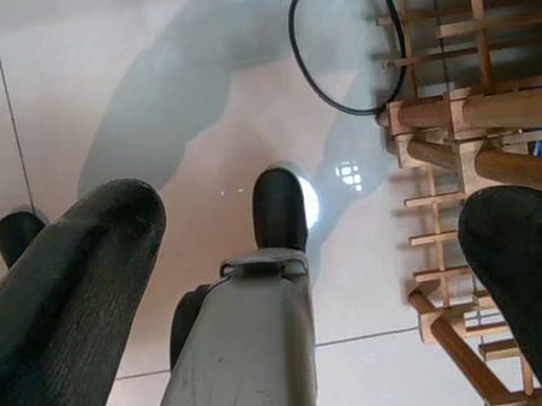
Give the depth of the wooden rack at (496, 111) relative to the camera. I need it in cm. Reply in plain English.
About 30.7 centimeters from the camera.
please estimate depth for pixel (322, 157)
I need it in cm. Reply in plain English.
Estimated at 64.7 centimeters.
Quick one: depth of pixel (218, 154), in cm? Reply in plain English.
Roughly 64.9 centimeters from the viewpoint.
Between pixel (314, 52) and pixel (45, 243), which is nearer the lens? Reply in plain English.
Pixel (45, 243) sits closer.
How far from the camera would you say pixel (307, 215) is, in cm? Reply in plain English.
Roughly 66.2 centimeters.
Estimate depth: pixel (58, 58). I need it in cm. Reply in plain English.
Its depth is about 62.5 centimeters.
